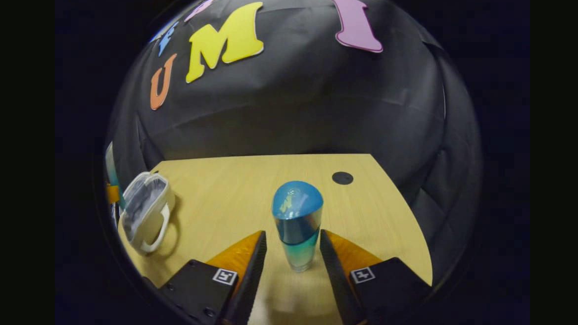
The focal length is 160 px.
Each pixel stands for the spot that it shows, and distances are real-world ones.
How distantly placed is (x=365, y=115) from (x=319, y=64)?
23.0 centimetres

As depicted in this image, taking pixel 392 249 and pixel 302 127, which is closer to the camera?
pixel 392 249

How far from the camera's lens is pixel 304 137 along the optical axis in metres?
0.509

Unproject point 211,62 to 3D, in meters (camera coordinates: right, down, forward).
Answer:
(-0.276, -0.404, 0.390)

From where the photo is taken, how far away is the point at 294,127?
1.615ft

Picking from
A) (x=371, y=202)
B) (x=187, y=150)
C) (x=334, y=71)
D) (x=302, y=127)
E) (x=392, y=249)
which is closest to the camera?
(x=392, y=249)

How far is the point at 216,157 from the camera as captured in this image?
0.600 meters

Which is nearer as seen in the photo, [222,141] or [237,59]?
[237,59]

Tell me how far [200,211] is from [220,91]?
429 millimetres

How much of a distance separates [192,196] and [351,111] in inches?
21.95

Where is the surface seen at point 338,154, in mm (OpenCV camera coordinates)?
(169, -32, 519)

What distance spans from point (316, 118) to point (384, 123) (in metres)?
0.236

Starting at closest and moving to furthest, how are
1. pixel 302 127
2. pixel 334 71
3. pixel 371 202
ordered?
pixel 371 202 < pixel 334 71 < pixel 302 127

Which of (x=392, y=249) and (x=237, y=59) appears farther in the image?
(x=237, y=59)

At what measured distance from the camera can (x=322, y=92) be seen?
41.4cm

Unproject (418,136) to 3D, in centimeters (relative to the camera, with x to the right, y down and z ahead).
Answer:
(50.8, -12.2, 45.1)

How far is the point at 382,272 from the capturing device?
0.185 feet

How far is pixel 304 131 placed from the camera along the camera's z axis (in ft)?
1.631

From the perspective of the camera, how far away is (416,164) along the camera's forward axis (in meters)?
0.514

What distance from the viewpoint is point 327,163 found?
468 mm

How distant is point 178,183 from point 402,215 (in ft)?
2.178

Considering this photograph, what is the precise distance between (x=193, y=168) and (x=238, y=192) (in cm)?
30.0

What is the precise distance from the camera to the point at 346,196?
33.4 cm
